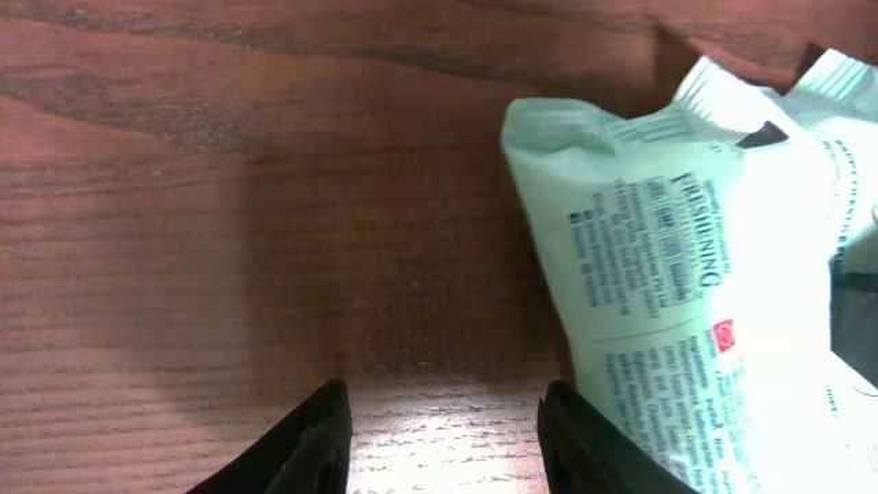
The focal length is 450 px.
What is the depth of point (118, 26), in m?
0.087
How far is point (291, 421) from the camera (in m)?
0.075
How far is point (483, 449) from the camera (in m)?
0.106
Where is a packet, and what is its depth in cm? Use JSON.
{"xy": [675, 196], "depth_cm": 7.2}
